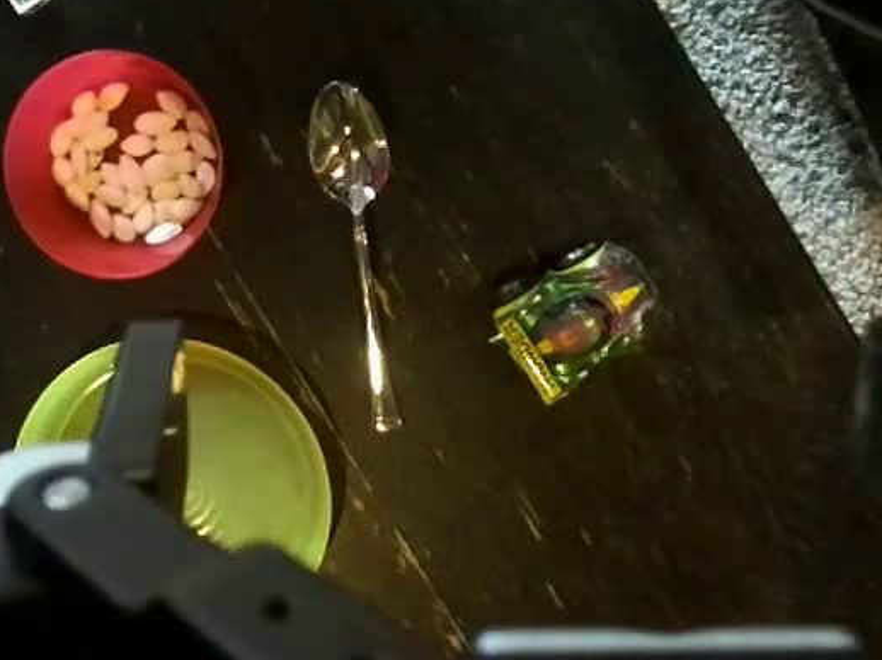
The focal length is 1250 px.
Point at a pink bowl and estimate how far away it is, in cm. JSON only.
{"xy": [58, 230], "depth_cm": 72.1}
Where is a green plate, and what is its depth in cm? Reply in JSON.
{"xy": [256, 472], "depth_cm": 71.8}
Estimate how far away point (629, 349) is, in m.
0.664
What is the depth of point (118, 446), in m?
0.127
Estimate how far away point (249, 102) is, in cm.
69.7
